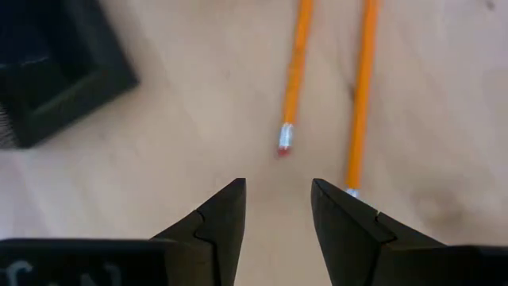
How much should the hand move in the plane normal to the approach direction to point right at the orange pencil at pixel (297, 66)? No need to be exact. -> The sideways and vertical offset from the gripper's axis to the orange pencil at pixel (297, 66) is 1 cm right and 5 cm up.
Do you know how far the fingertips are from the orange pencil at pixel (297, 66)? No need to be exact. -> Measured at the fingertips, my distance to the orange pencil at pixel (297, 66) is 8 cm.
